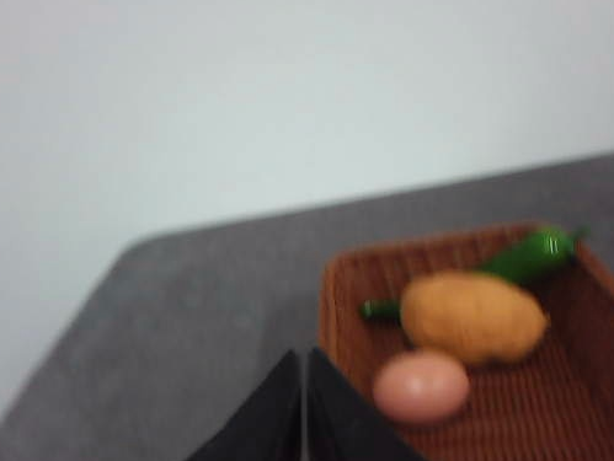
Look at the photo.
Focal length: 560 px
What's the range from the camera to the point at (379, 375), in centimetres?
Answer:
35 cm.
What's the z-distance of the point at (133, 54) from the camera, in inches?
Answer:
Around 26 in.
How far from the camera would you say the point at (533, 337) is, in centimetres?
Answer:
The depth is 36 cm.
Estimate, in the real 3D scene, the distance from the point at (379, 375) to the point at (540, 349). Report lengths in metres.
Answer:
Roughly 0.13 m.
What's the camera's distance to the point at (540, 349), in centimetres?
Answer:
Close to 39 cm.
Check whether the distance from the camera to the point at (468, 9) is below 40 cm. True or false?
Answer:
false
